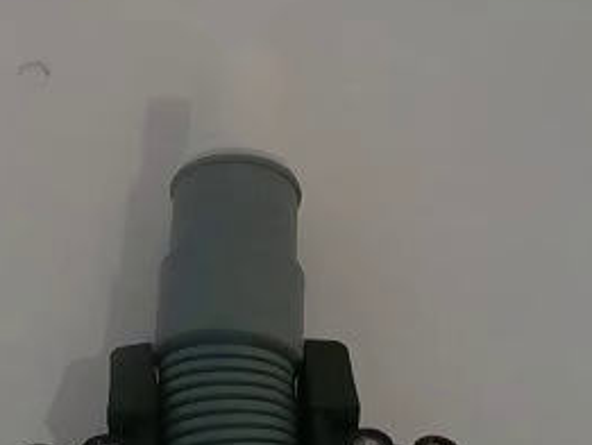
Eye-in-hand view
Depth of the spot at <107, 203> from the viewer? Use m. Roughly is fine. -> Around 0.21 m.
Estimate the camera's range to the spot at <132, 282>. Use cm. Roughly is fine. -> Around 20 cm.
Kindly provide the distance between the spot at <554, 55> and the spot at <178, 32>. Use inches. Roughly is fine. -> Around 4 in.
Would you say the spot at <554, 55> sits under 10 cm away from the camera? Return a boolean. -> False
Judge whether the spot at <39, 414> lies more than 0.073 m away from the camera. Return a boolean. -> True
